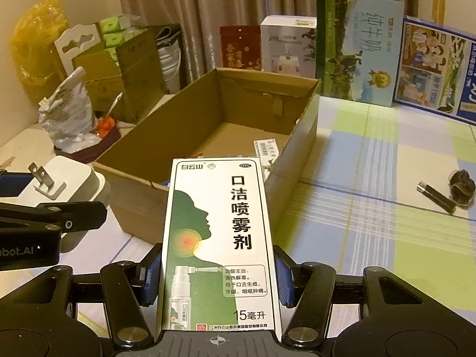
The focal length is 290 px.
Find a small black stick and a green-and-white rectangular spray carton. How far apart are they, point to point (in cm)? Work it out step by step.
Small black stick: at (437, 198), depth ≈ 38.3 cm
Green-and-white rectangular spray carton: at (218, 242), depth ≈ 12.8 cm
Gap in the image plane ≈ 36.6 cm
Depth gap = 38.3 - 12.8 = 25.5 cm
Distance = sqrt(gap in the image plane^2 + depth gap^2) = sqrt(36.6^2 + 25.5^2) = 44.6 cm
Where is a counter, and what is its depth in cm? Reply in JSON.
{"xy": [392, 184], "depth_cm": 43.4}
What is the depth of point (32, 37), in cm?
113.6
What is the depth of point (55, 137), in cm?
107.6
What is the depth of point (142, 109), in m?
1.366
